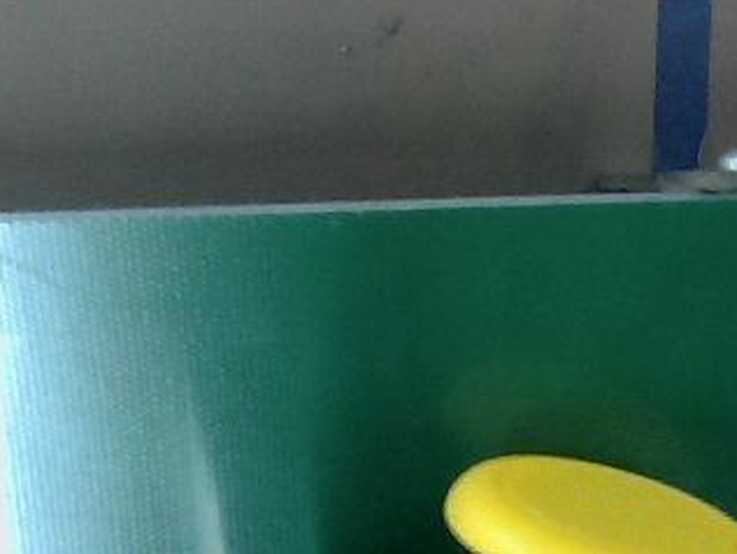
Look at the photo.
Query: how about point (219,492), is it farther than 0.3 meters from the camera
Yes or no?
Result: No.
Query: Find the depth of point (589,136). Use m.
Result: Approximately 0.211 meters.
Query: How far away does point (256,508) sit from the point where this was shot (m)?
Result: Approximately 0.152 meters.
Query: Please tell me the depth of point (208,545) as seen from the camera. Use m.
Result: Somewhere near 0.153 meters.
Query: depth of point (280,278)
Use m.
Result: Its depth is about 0.146 meters.
